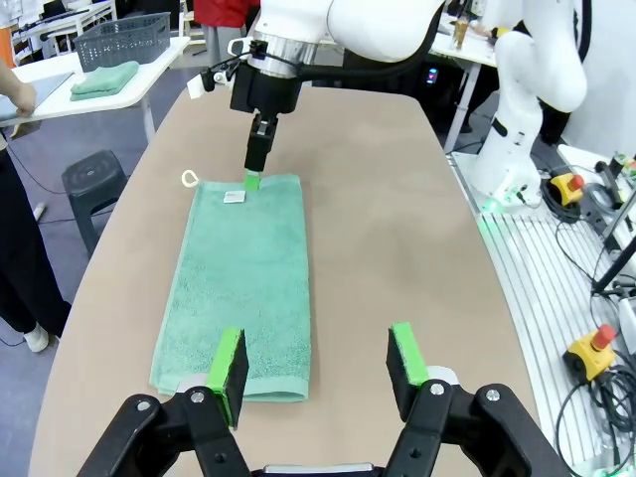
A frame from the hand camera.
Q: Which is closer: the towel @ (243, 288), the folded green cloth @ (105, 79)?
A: towel
